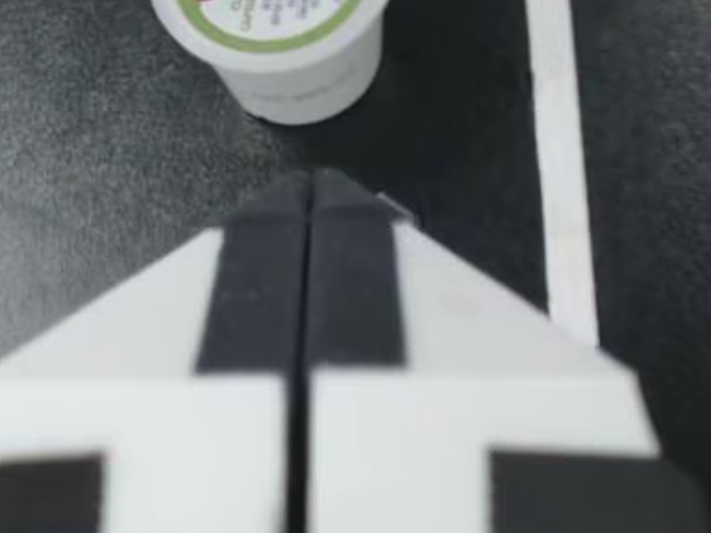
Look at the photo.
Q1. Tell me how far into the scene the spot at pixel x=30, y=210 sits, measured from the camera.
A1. approximately 254 millimeters

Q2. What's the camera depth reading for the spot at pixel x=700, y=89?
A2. approximately 252 millimeters

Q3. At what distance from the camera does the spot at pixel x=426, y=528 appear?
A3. approximately 64 millimeters

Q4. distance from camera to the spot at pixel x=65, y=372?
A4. approximately 75 millimeters

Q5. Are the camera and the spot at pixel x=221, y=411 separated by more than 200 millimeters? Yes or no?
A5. no

